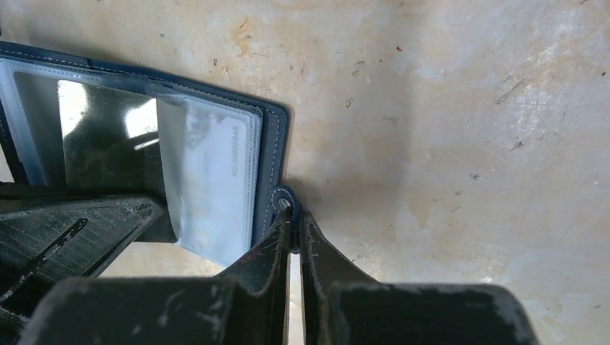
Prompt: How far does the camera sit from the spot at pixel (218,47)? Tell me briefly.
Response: The estimated depth of the spot at pixel (218,47) from the camera is 13.0 cm.

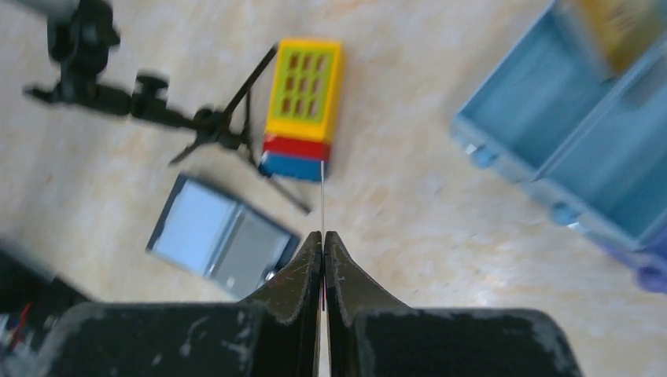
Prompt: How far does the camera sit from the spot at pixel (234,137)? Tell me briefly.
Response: The estimated depth of the spot at pixel (234,137) from the camera is 33.5 cm.

